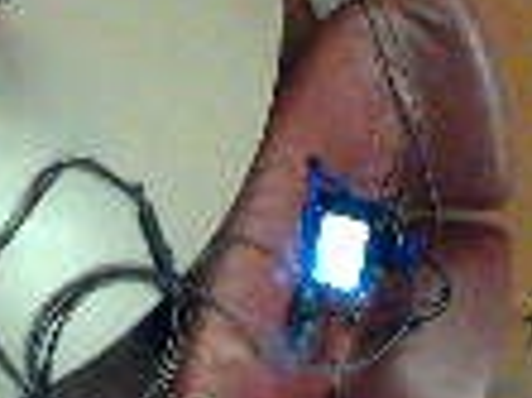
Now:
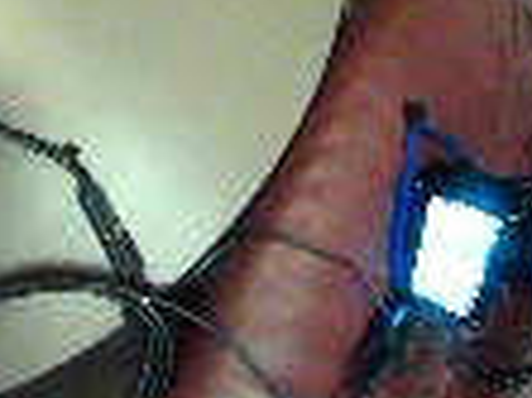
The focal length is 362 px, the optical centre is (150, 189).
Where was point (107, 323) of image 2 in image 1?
[149, 302]
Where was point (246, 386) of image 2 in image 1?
[232, 339]
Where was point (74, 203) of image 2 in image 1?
[136, 223]
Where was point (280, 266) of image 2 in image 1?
[243, 258]
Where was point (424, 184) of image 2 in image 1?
[320, 207]
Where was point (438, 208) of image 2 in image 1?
[329, 223]
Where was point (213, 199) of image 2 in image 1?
[205, 218]
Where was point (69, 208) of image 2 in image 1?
[133, 227]
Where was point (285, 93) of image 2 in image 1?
[241, 152]
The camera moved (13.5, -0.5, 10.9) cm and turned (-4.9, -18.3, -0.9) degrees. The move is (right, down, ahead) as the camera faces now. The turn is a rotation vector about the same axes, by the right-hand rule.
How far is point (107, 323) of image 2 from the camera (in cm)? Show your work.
Match in image 1: (149, 302)
Lens distortion: small
Corrected for the turn = (149, 302) rotated by (4.9, 18.3, 0.9) degrees = (266, 274)
Disparity in x = 266 - 107 = 159 px
Pixels from centre = 266 - 150 = 116 px
Depth = (focal length * move right - pixels from centre * move ahead) / disparity = (362 * 13.5 - 116 * 10.9) / 159 = (4887 - 1264.4) / 159 = 3622.6 / 159 = 22.8 cm
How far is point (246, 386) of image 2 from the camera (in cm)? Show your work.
Match in image 1: (232, 339)
Lens distortion: too large to triangulate
Depth by eye: about 23.1 cm
